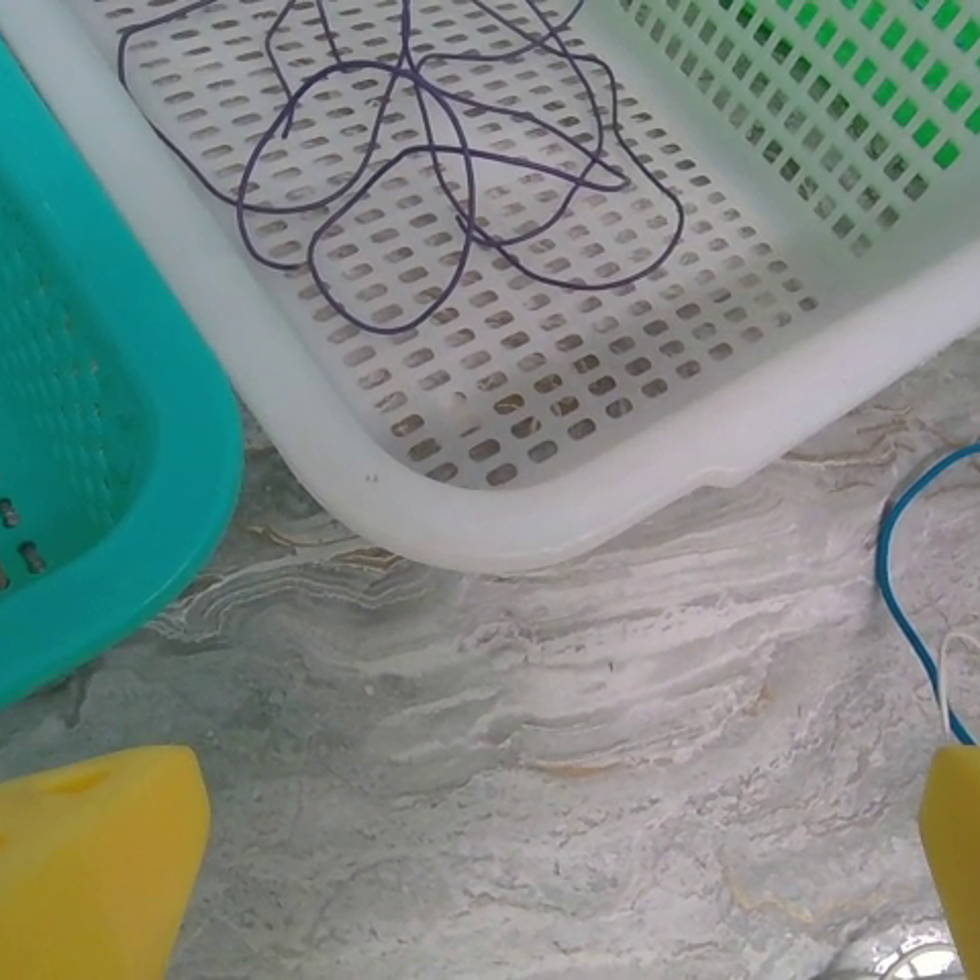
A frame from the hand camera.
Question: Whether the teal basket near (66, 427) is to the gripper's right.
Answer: nope

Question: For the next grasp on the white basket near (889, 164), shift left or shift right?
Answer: right

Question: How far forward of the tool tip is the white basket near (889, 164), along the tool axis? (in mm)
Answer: about 236 mm

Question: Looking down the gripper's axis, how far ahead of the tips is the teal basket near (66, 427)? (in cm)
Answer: about 11 cm

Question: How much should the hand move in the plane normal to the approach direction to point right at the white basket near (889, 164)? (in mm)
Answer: right by 116 mm; up by 55 mm

